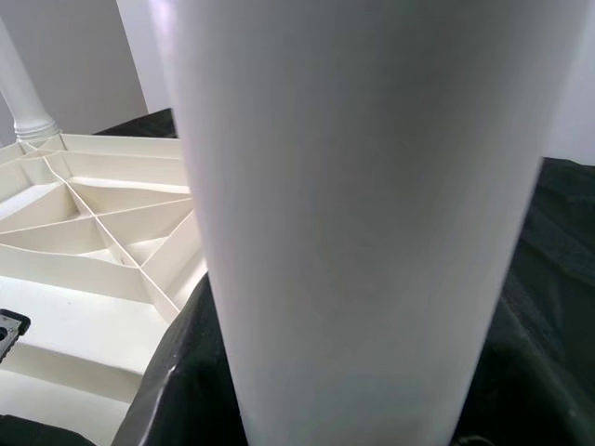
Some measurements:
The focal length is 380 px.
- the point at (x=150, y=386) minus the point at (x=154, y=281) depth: -20.5 cm
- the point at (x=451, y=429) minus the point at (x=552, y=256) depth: -23.2 cm
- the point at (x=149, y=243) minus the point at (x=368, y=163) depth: 25.9 cm
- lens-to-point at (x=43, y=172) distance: 40.1 cm
